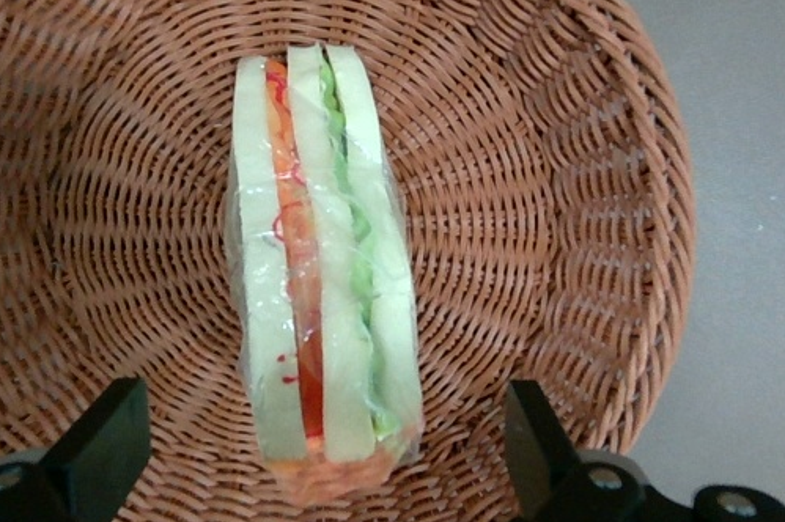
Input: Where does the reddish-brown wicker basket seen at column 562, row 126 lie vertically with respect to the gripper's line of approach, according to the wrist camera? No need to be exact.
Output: Up by 0.07 meters.
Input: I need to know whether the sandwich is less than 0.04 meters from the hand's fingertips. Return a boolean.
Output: True
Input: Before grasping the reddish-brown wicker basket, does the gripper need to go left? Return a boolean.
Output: False
